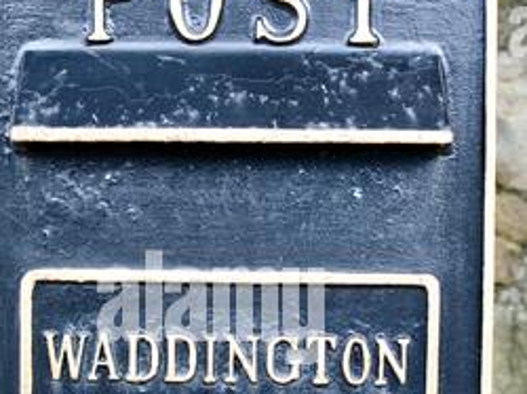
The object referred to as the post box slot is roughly 20.6 centimeters long.
